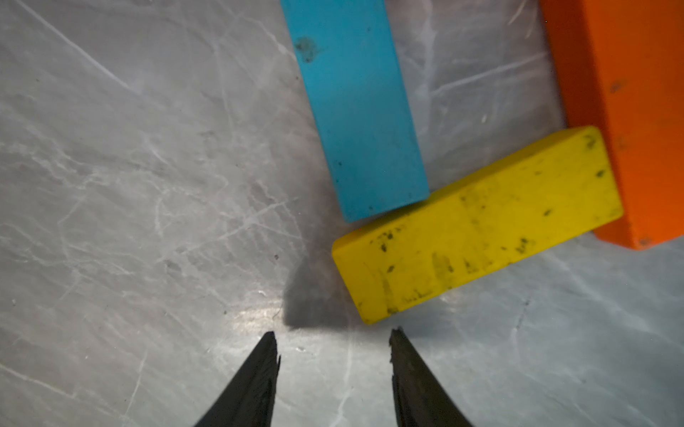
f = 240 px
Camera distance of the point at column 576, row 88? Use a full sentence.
Looking through the camera, the point at column 576, row 88 is about 7.8 cm away.
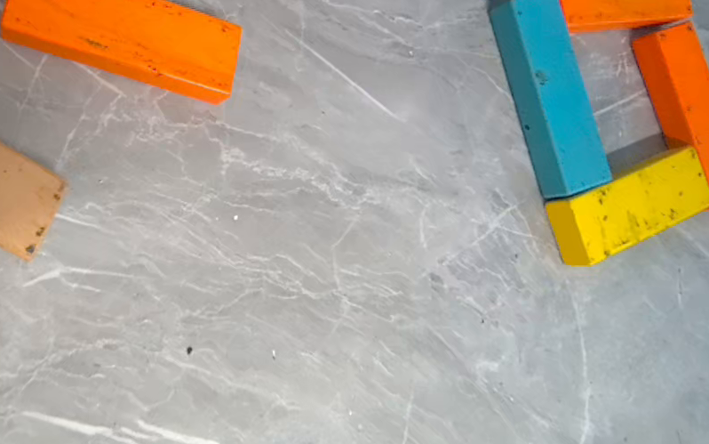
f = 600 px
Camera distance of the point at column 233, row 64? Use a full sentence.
Looking through the camera, the point at column 233, row 64 is about 22.6 cm away.
